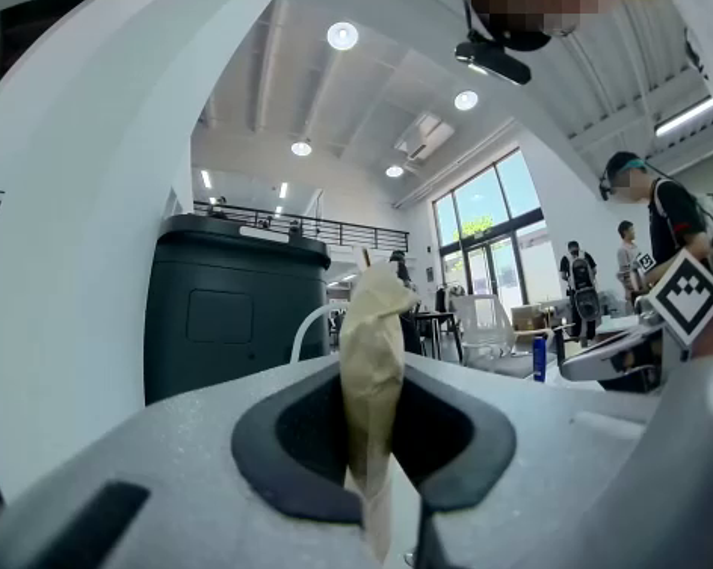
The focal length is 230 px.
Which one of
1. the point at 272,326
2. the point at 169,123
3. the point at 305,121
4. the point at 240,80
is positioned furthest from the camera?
the point at 305,121

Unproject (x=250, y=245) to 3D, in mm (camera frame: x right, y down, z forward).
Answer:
(-271, -93, 544)

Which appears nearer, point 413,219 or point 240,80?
point 240,80

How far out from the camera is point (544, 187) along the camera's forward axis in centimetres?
349.5

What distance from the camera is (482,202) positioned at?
16.759 feet

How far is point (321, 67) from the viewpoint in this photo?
3315 mm

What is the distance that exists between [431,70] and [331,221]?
444.0 centimetres

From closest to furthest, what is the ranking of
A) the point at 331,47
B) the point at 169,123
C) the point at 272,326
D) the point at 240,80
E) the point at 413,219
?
the point at 169,123
the point at 272,326
the point at 331,47
the point at 240,80
the point at 413,219

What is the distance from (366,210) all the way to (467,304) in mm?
5572

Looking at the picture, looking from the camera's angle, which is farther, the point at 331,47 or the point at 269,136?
the point at 269,136

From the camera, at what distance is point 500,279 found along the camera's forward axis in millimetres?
4918

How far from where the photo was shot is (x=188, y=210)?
8.135 ft

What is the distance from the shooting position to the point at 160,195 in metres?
0.38

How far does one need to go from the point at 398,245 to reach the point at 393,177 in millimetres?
2148

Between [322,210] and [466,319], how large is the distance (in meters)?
5.35

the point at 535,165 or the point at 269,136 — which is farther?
the point at 269,136

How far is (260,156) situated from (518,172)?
21.115ft

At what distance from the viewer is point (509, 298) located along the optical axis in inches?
186.11

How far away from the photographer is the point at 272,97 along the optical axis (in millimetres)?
3961

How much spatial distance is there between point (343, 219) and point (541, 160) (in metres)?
5.13

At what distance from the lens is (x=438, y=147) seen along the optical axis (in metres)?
5.19

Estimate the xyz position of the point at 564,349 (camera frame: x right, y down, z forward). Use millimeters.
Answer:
(949, 345, 839)

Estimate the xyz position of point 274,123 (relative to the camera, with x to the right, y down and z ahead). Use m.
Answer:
(-2.151, -3.988, 4.676)
